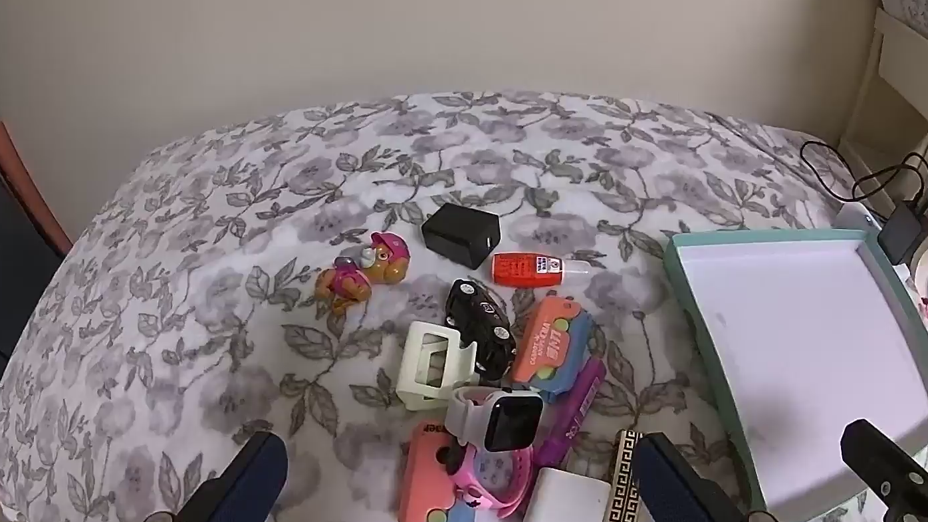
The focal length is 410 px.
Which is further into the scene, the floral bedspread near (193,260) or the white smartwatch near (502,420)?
The floral bedspread
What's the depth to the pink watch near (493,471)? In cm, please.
23.6 cm
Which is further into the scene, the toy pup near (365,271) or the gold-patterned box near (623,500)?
The toy pup
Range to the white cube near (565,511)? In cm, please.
19.4 cm
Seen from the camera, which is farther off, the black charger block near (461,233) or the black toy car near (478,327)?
The black charger block
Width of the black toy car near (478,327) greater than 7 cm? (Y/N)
N
